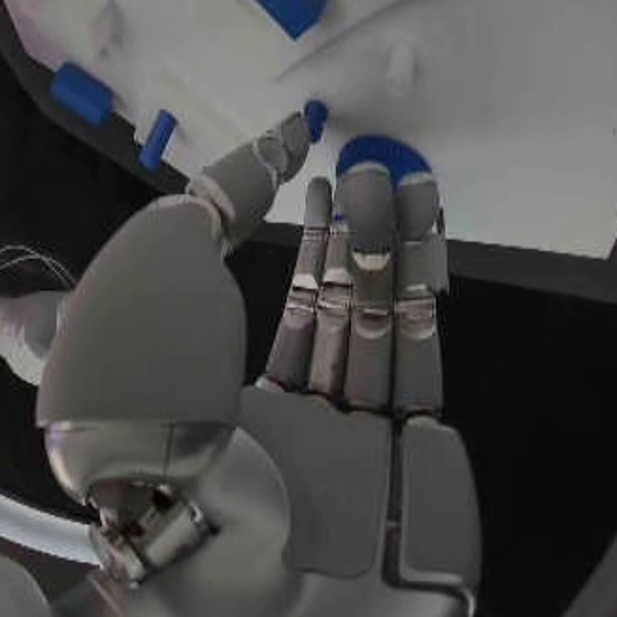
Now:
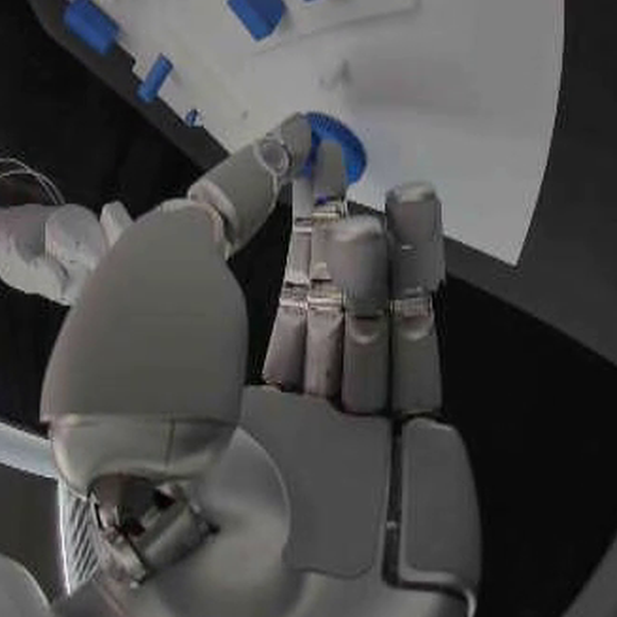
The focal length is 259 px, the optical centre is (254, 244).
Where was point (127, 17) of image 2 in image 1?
[119, 78]
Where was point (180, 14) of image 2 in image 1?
[178, 51]
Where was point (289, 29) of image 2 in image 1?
[334, 18]
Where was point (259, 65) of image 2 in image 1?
[285, 91]
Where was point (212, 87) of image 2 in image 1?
[226, 137]
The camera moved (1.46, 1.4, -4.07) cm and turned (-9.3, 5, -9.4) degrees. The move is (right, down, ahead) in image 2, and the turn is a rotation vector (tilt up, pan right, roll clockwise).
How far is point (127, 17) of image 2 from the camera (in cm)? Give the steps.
Match in image 1: (119, 78)
Lens distortion: too large to triangulate
Depth by eye ≈ 19.4 cm
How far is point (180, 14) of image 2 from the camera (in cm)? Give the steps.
Match in image 1: (178, 51)
Lens distortion: too large to triangulate
Depth by eye ≈ 15.2 cm
